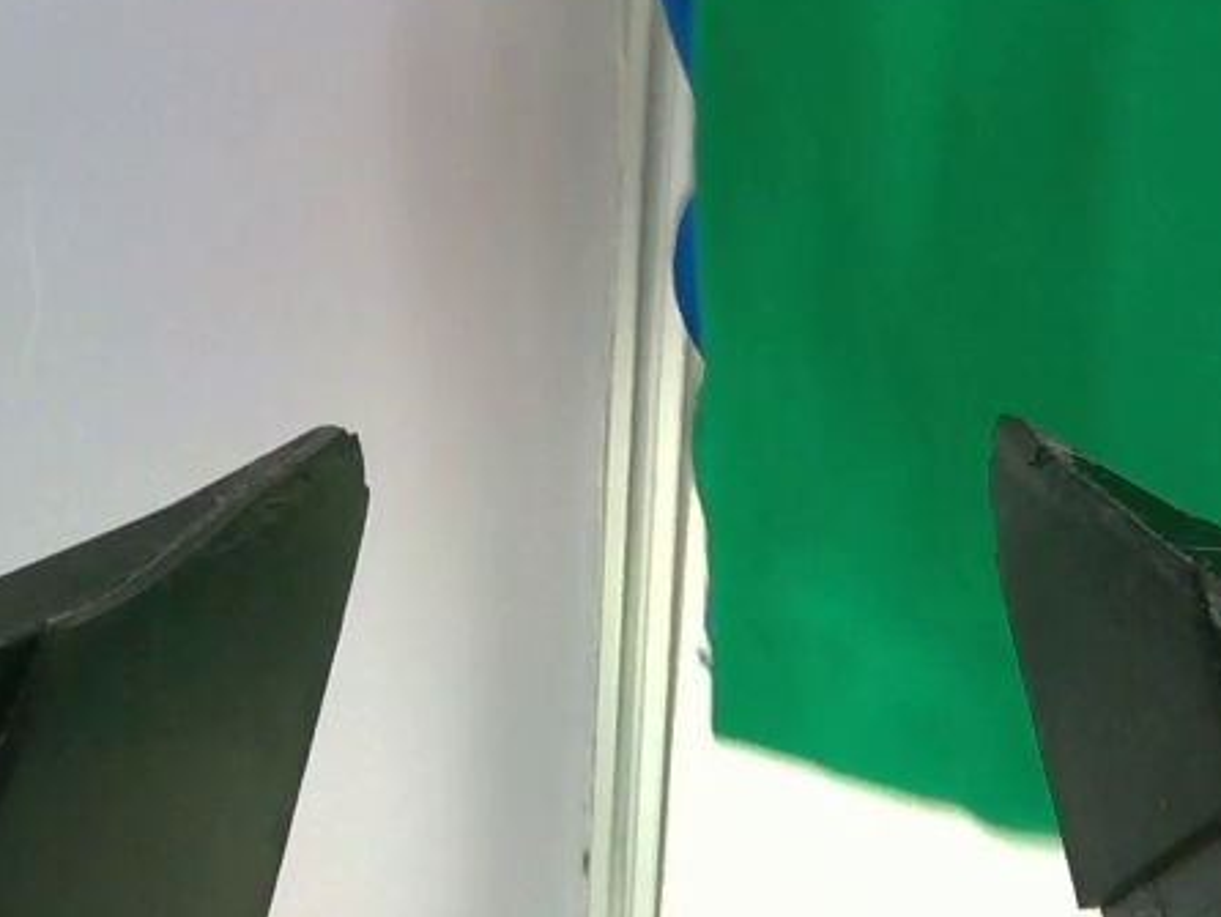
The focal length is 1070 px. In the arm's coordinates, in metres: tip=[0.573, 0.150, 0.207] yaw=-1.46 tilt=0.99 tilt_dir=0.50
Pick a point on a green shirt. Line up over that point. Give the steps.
Green shirt: pixel (1088, 203)
Where the gripper would land: (865, 412)
Error right in the image ≈ 0.042 m
Error up in the image ≈ 0.040 m
Image right, in the arm's axes = (cos(yaw), sin(yaw)) = (cos(-1.46), sin(-1.46)) = (0.111, -0.994)
Image up, in the arm's axes = (-sin(yaw), cos(yaw)) = (0.994, 0.111)
Move = error right * image right + error up * image up = 0.042 * (0.111, -0.994) + 0.040 * (0.994, 0.111) = (0.044, -0.037) m
Goal = tip + move = (0.573, 0.150) + (0.044, -0.037) = (0.617, 0.113) m
Distance to move = sqrt(0.044^2 + (-0.037)^2) = 0.057 m
Lined up before the move (within 0.02 m)? 0.057 >= 0.02, so no
